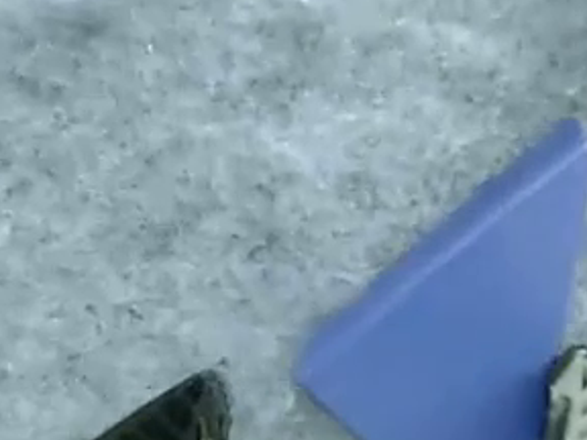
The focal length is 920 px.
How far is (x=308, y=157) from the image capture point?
113mm

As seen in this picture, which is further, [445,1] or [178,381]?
[178,381]

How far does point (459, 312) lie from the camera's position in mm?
114

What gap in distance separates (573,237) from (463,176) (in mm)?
15

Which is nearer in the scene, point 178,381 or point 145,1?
point 145,1

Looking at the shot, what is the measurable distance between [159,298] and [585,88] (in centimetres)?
5.9

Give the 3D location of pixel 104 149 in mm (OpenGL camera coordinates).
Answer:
(-23, 9, -113)

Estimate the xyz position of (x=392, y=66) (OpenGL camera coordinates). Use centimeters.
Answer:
(1.2, 1.8, -10.9)

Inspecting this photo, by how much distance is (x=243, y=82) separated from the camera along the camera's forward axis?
11.0 cm

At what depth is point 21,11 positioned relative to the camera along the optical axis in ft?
0.348

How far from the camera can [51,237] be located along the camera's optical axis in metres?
0.118

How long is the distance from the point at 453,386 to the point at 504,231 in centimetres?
2.2

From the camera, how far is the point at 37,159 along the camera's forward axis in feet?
0.373

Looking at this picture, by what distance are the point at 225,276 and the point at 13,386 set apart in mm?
35

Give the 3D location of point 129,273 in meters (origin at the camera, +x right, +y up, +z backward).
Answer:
(-0.022, -0.007, -0.120)

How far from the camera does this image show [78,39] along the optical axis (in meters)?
0.107

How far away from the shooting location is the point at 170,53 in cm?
10.8

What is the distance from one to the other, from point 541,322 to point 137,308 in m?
0.052

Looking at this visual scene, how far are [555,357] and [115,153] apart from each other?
61mm

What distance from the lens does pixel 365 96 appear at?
0.110 meters
